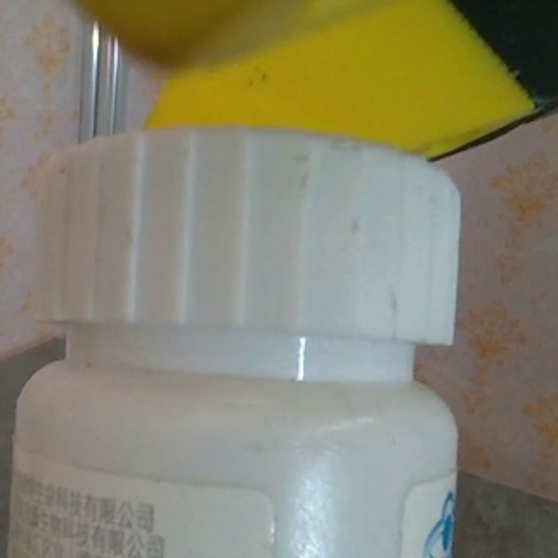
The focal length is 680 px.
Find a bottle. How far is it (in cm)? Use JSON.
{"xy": [236, 538], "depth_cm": 5.3}
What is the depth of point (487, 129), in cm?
11.0
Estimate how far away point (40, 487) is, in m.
0.060
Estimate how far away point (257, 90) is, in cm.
10.7
